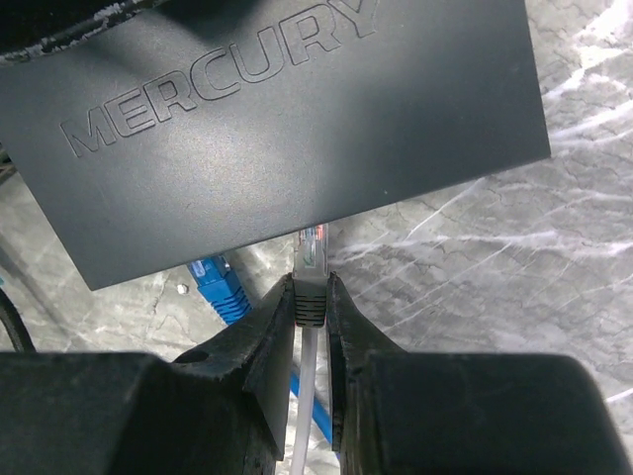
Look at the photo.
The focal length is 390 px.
Operator: What's the distance to the black switch at (276, 129) from the camera position? (in centimetres)
Robot: The black switch at (276, 129) appears at a camera distance of 10.5 cm.
Operator: Guess how far the blue plug at (218, 281) is from the lens. (in centimetres)
Robot: The blue plug at (218, 281) is at a depth of 14.6 cm.
Operator: Depth of pixel (541, 346) from the viewer? (in centimetres)
Robot: Pixel (541, 346) has a depth from the camera of 14.9 cm.
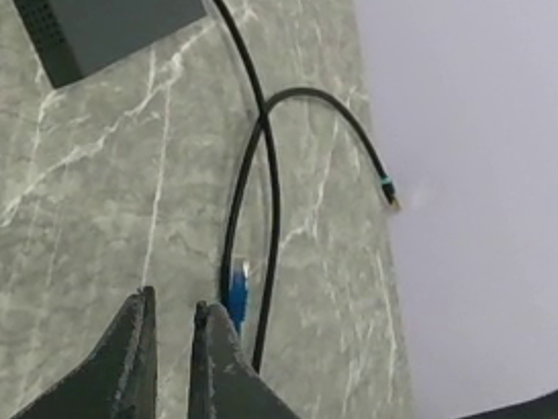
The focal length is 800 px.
Operator: What's the distance to pixel (56, 146) from the camera position? (in centimetres)
Robot: Pixel (56, 146) appears at a camera distance of 44.5 cm.
Operator: Guess how far pixel (17, 82) is from the lens. (in centimetres)
Robot: Pixel (17, 82) is at a depth of 42.8 cm.
Operator: Depth of pixel (297, 164) from the viewer? (in centimetres)
Robot: Pixel (297, 164) has a depth from the camera of 71.2 cm.
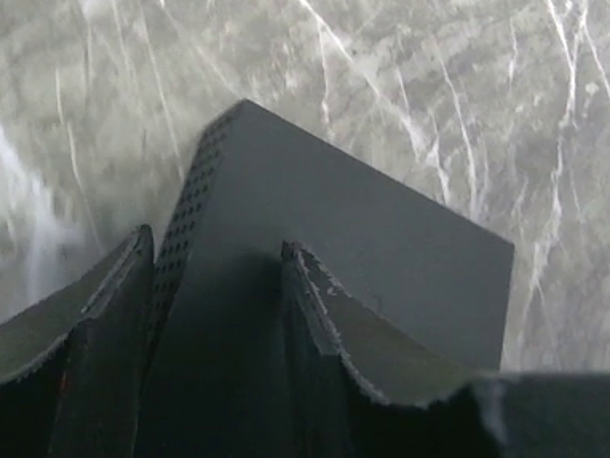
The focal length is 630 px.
Operator: What's the distance to the switch at (358, 254) from the camera position? (in centimetres)
Robot: The switch at (358, 254) appears at a camera distance of 16.5 cm.
Operator: Guess how far pixel (109, 77) is from the lens. (in centimetres)
Robot: Pixel (109, 77) is at a depth of 16.4 cm.
Operator: Depth of pixel (181, 128) from the viewer? (in centimetres)
Robot: Pixel (181, 128) has a depth from the camera of 17.3 cm.
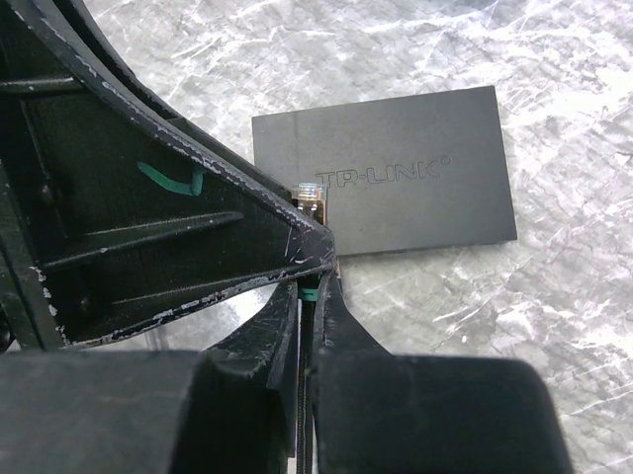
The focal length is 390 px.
Operator: What's the distance to pixel (104, 266) from the camera position? (in centimetres)
Robot: Pixel (104, 266) appears at a camera distance of 10.5 cm.
Operator: Guess how far the dark TP-LINK switch at (396, 173) is from the lens. (in centimetres)
Robot: The dark TP-LINK switch at (396, 173) is at a depth of 24.5 cm.
Operator: Depth of pixel (241, 303) from the viewer? (in centimetres)
Robot: Pixel (241, 303) has a depth from the camera of 27.2 cm.
